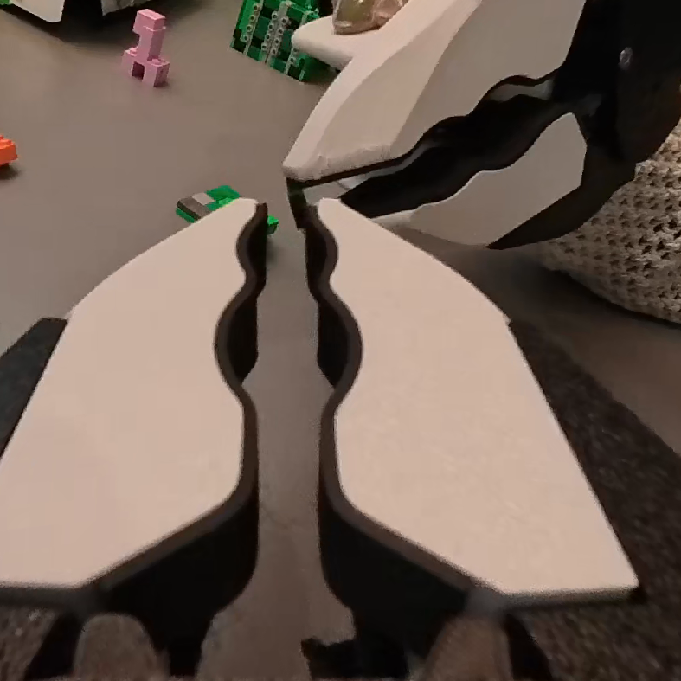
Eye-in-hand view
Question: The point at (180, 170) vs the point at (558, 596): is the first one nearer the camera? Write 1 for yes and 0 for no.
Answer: 0

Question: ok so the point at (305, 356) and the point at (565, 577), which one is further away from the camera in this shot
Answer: the point at (305, 356)

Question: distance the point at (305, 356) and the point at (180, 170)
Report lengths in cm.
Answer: About 13.3 centimeters.

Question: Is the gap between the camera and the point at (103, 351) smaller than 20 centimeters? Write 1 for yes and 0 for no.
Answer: 1

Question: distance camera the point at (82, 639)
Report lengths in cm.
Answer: I'd estimate 6.0 centimeters.

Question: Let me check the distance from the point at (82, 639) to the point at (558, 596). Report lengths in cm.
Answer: That's roughly 4.2 centimeters.

